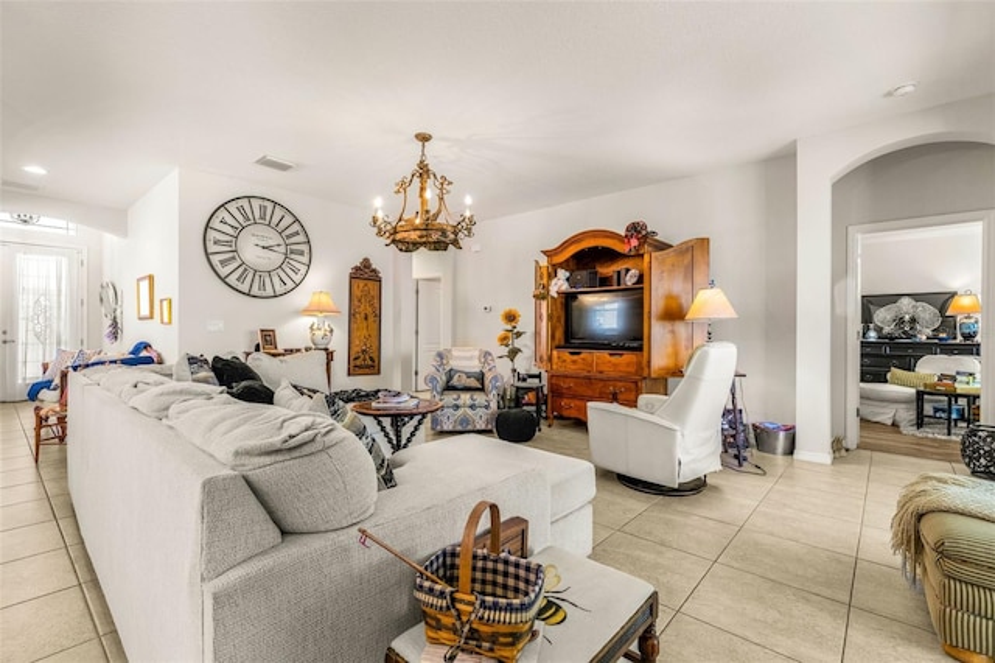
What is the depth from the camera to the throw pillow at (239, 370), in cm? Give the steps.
Edges: (212, 372), (255, 372)
Actual span across the view ≈ 28.3 cm
Span in the image = 255 - 212 = 43 px
Focal length ≈ 450 px
Distance from the camera = focal length · actual span / span in the image = 450 · 28.3 / 43 = 296.2 cm
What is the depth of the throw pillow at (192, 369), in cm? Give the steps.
Edges: (172, 376), (217, 381)
Actual span across the view ≈ 27.9 cm
Span in the image = √((217 - 172)² + (381 - 376)²) = 45 px
Distance from the camera = focal length · actual span / span in the image = 450 · 27.9 / 45 = 279.0 cm
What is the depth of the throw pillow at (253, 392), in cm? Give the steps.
Edges: (227, 390), (274, 396)
Actual span across the view ≈ 23.1 cm
Span in the image = √((274 - 227)² + (396 - 390)²) = 47 px
Distance from the camera = focal length · actual span / span in the image = 450 · 23.1 / 47 = 221.2 cm
